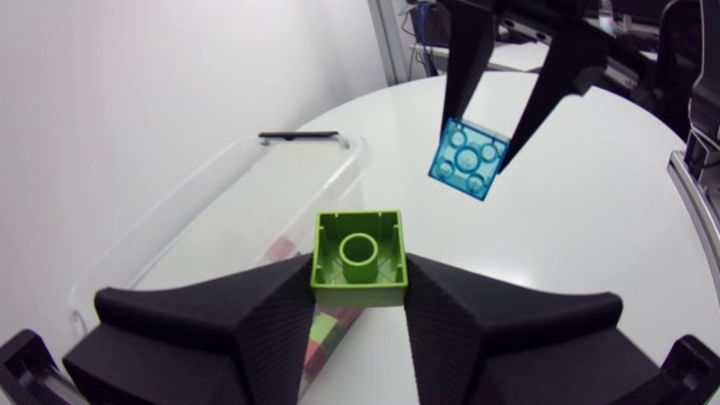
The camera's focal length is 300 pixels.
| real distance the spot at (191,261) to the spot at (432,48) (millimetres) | 1302 |
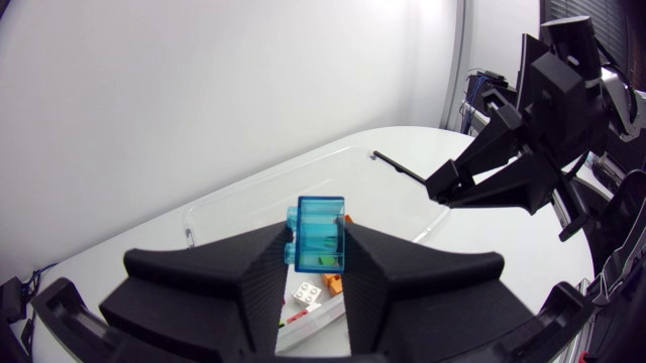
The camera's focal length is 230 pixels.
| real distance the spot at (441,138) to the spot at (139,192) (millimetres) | 973 |
